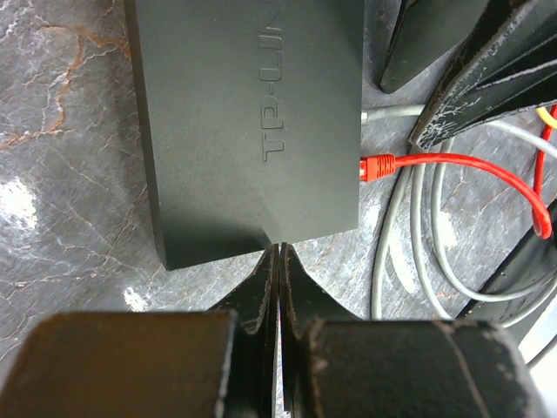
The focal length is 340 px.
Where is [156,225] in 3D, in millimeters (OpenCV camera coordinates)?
(-52, 6, 138)

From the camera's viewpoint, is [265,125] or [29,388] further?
[265,125]

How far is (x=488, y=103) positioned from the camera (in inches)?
5.80

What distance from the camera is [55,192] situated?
0.13 metres

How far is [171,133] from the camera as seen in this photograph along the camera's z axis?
124mm

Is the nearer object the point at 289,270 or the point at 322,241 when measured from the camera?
the point at 289,270

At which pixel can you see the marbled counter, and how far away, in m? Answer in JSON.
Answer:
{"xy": [62, 131], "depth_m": 0.129}

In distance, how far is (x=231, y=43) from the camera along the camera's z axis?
0.422 feet

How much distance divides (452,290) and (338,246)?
5.63 inches

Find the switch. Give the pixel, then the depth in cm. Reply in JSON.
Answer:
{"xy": [244, 112], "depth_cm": 13.7}

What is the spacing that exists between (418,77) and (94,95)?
185 mm

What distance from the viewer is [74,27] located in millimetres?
124

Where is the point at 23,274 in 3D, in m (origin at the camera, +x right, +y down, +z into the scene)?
(-0.102, 0.025, 0.132)

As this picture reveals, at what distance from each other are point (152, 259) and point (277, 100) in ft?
0.30

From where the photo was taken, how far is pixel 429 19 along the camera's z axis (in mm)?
163

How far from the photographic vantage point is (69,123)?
12.9 centimetres

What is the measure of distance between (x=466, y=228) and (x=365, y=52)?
0.566 ft

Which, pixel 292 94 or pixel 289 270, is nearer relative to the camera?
pixel 289 270

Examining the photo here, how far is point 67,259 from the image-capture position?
13.9 centimetres
